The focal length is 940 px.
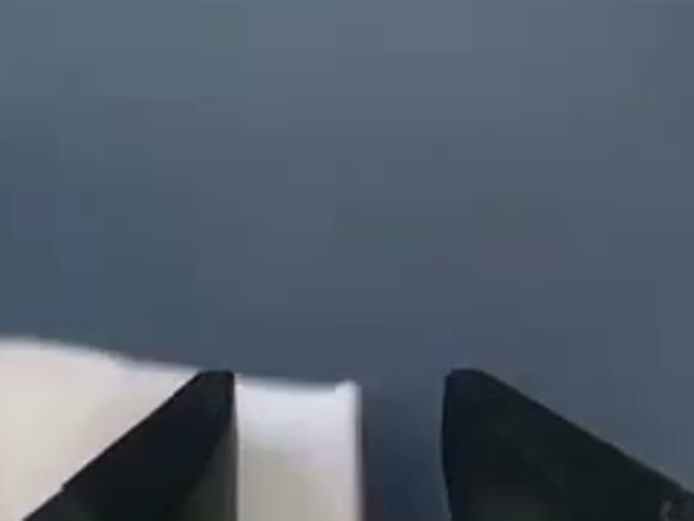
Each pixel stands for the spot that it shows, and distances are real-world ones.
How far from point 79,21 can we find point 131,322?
0.039 m

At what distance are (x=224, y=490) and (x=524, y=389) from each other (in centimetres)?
4.4

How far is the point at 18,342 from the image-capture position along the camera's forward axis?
0.398 feet

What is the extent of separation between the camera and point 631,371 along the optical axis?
0.113 meters

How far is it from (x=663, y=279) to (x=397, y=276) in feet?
0.100

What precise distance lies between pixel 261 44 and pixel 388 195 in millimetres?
24

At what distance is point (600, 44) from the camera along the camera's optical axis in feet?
0.364

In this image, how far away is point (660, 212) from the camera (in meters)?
0.112

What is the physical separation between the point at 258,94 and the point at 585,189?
0.133ft

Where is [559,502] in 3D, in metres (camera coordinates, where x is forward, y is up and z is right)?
(0.075, -0.019, 0.016)

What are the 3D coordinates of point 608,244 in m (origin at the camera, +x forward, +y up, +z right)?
(0.113, 0.002, 0.030)

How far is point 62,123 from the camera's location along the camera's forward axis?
11.8cm

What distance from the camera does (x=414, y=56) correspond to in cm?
11.3

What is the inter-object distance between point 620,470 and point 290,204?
0.052 m

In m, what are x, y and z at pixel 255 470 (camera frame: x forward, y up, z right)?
(0.112, -0.025, -0.011)

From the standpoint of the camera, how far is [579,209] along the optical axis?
113mm

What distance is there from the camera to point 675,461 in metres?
0.114

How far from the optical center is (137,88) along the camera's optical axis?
4.61 inches
